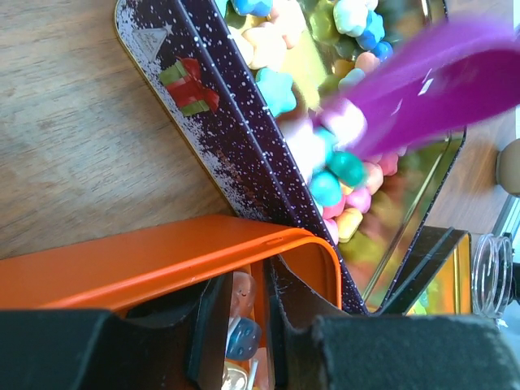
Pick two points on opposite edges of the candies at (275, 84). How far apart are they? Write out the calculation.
Real span ≈ 2.3 cm
Endpoints: (268, 68), (289, 111)
Span in pixels = sqrt((289 - 268)^2 + (111 - 68)^2) = 48 px
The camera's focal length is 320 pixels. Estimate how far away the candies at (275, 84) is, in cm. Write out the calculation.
Distance from the camera = focal length * real span / span in pixels = 320 * 2.3 / 48 = 15.3 cm
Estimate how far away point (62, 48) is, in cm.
10.5
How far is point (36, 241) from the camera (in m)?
0.104
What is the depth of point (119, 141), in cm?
11.9
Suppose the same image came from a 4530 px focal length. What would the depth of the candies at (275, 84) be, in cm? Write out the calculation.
Distance from the camera = focal length * real span / span in pixels = 4530 * 2.3 / 48 = 217.1 cm
